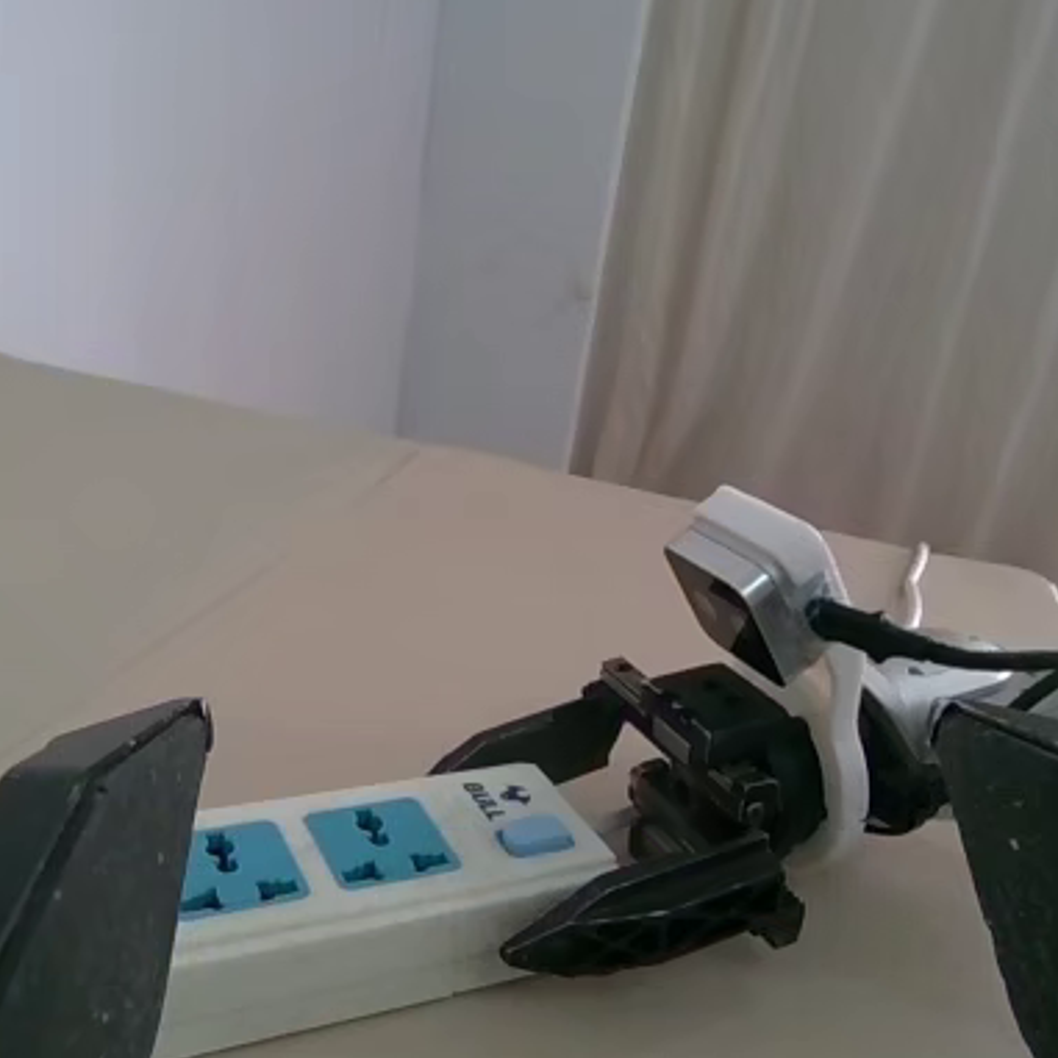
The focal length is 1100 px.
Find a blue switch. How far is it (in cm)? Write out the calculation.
Pixel: (534, 834)
Endpoints: (501, 840), (567, 830)
Size in pixels = sqrt((567 - 501)**2 + (840 - 830)**2) = 67 px
Physical size ~ 2.0 cm
Distance from the camera = focal length * physical size / size in pixels = 1100 * 2.0 / 67 = 32.8 cm
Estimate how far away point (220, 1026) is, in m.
0.269
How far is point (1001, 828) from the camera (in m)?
0.091
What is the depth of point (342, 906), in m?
0.279
